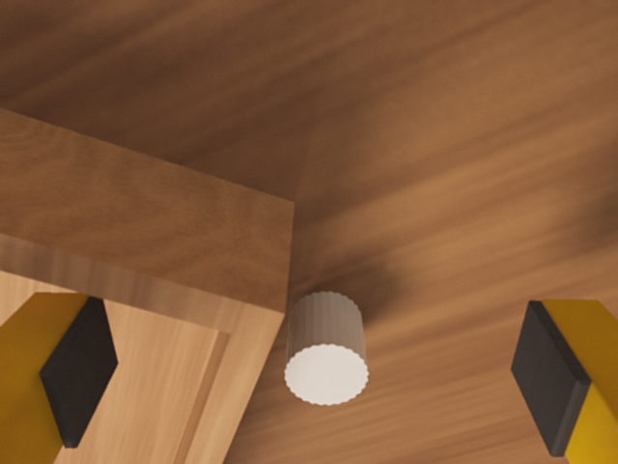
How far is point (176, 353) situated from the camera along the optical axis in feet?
0.364

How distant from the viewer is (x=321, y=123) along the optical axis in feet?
0.288

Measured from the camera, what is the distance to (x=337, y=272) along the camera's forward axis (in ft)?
0.339

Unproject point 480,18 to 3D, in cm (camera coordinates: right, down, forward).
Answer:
(2.7, -3.3, 7.9)

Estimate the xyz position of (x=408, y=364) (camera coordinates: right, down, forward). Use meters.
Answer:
(0.023, 0.031, 0.116)

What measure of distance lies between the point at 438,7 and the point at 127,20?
49 mm

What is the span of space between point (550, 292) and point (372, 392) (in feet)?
0.153

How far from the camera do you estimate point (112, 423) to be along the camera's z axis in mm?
123

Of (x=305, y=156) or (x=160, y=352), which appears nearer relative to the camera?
(x=305, y=156)

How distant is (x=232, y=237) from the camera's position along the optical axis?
0.078 metres

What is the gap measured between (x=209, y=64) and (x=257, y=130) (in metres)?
0.013

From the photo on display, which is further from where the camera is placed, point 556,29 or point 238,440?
point 238,440

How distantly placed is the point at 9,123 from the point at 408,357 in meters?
0.092

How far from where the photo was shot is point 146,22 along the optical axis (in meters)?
0.080

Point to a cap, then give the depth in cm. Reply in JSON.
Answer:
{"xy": [325, 349], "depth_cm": 9.2}

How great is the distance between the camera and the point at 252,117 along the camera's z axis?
0.087 meters

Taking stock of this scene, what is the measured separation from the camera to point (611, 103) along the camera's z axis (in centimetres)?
8.5
